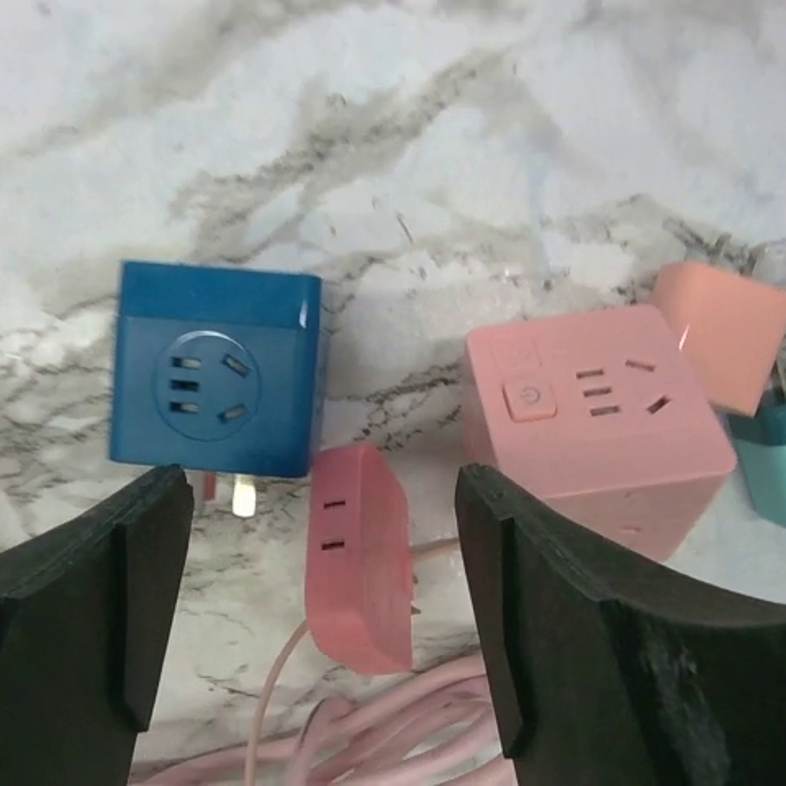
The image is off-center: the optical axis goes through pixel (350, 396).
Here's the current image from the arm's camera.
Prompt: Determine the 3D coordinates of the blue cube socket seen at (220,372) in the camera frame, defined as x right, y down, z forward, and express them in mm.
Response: [-37, -7, 182]

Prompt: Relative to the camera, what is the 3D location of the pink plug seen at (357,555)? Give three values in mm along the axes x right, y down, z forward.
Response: [2, 40, 162]

